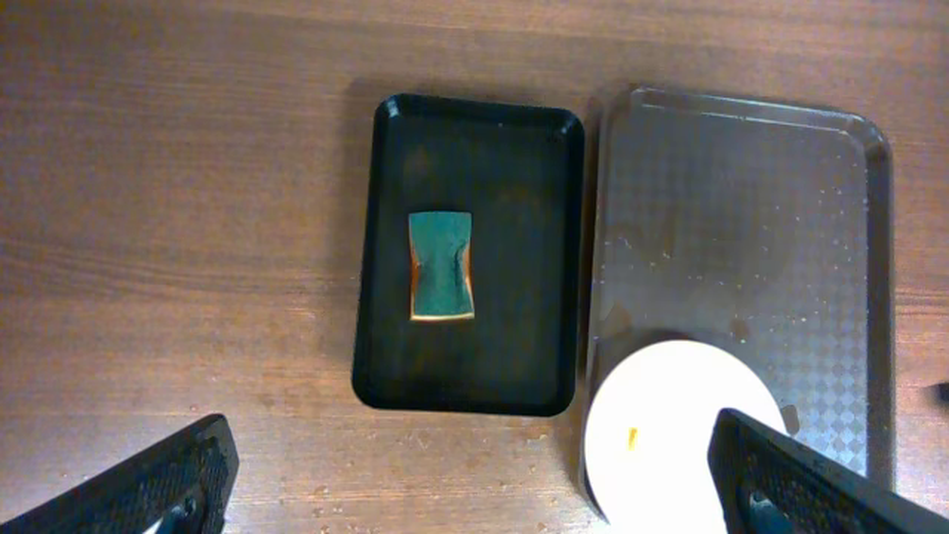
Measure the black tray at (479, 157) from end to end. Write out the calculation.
True span ≈ 28.0 cm
Endpoints: (461, 410), (488, 104)
Span in pixels = √((488 − 461)² + (410 − 104)²) = 307 px
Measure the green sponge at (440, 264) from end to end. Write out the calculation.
True span ≈ 9.3 cm
Endpoints: (440, 212), (442, 319)
Span in pixels = √((442 − 440)² + (319 − 212)²) = 107 px
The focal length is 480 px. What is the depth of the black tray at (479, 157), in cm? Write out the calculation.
Depth = focal length × true span ÷ span in pixels = 480 × 28.0 ÷ 307 = 43.8 cm
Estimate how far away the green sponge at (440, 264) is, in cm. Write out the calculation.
Depth = focal length × true span ÷ span in pixels = 480 × 9.3 ÷ 107 = 41.7 cm
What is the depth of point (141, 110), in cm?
44.1
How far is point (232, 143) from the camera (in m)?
0.445
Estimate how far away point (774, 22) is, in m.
0.510
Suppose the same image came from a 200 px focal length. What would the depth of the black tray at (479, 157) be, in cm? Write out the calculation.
Depth = focal length × true span ÷ span in pixels = 200 × 28.0 ÷ 307 = 18.2 cm
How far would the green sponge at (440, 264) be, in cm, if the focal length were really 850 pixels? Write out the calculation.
Depth = focal length × true span ÷ span in pixels = 850 × 9.3 ÷ 107 = 73.9 cm
